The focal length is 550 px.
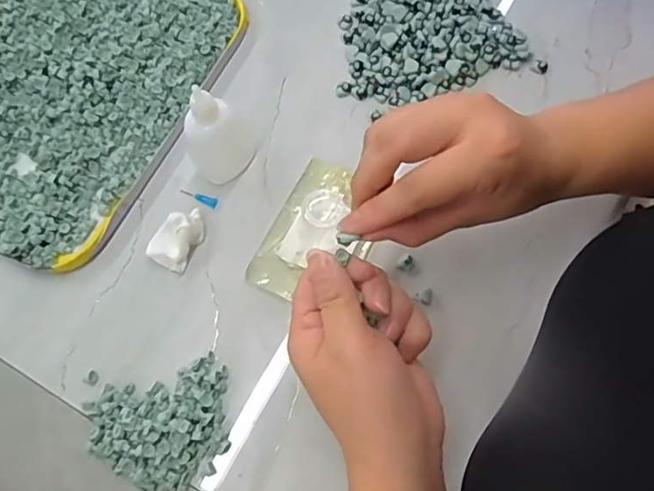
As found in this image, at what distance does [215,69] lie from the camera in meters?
0.430

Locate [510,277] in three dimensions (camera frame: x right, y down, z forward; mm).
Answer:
(125, 22, 377)

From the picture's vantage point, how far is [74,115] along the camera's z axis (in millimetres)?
414

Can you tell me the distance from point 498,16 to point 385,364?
1.044 ft

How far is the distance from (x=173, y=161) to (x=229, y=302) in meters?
0.115

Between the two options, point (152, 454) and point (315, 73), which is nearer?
point (152, 454)

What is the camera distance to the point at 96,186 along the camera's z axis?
15.80 inches

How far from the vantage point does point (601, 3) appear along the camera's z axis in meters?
0.451

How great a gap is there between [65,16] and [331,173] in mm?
254

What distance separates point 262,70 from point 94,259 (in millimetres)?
195

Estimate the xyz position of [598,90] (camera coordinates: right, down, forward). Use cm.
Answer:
(21.1, -12.0, 43.0)

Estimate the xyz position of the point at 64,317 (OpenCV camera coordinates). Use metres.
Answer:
(-0.182, 0.050, 0.377)

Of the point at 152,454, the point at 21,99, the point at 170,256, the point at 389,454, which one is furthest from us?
the point at 21,99

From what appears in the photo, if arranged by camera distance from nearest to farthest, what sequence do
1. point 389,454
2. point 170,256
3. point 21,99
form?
point 389,454 → point 170,256 → point 21,99

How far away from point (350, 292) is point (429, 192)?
67 mm

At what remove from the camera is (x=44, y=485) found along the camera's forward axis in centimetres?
33.8

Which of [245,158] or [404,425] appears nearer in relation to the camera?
[404,425]

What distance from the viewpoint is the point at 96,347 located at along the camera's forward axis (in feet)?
1.211

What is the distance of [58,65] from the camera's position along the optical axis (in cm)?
42.5

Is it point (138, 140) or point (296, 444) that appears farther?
point (138, 140)

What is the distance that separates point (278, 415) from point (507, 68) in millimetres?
313

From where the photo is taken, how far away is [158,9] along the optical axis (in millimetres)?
440

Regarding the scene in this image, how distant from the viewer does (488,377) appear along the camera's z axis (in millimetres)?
357
